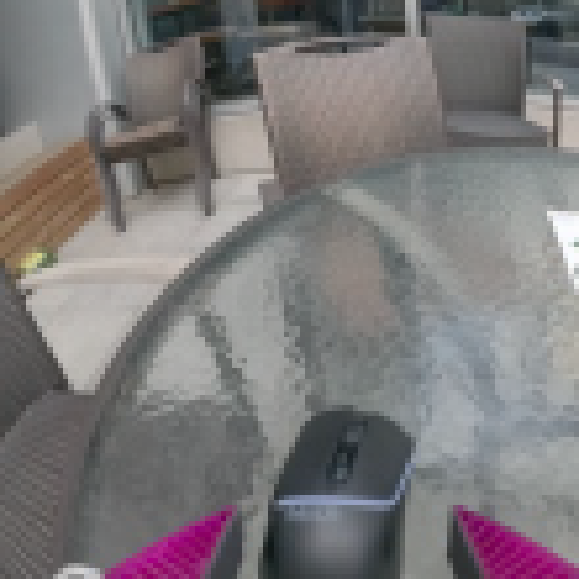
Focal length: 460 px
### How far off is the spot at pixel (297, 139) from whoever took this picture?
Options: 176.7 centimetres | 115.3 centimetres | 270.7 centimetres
115.3 centimetres

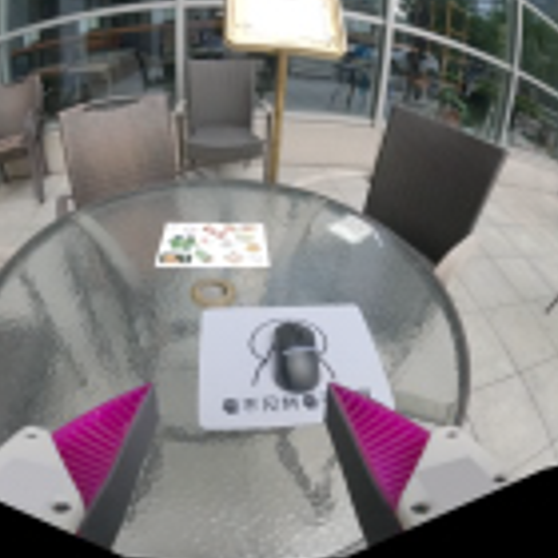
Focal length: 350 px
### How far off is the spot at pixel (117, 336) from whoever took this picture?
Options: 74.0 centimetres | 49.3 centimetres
49.3 centimetres

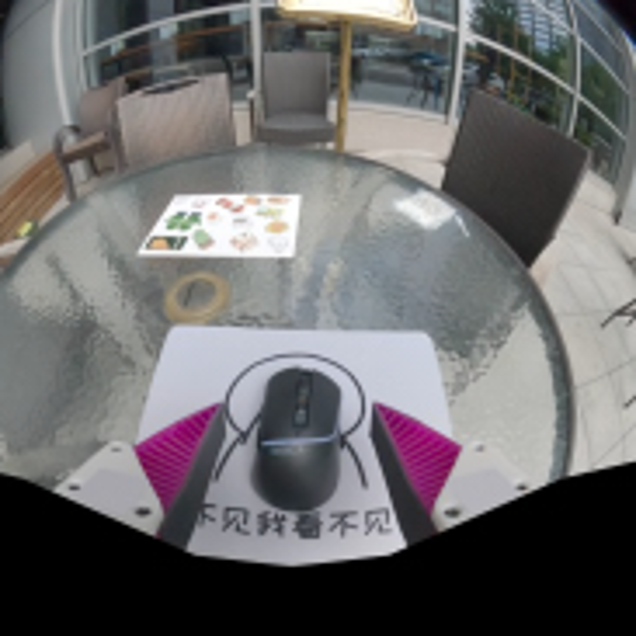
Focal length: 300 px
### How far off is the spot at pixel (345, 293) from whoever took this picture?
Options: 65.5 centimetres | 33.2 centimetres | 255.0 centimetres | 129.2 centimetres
33.2 centimetres

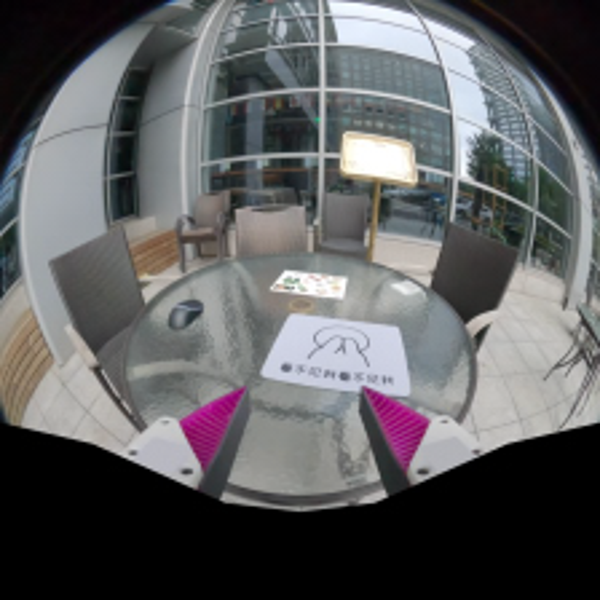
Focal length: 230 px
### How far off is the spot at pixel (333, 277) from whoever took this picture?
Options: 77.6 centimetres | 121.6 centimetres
77.6 centimetres

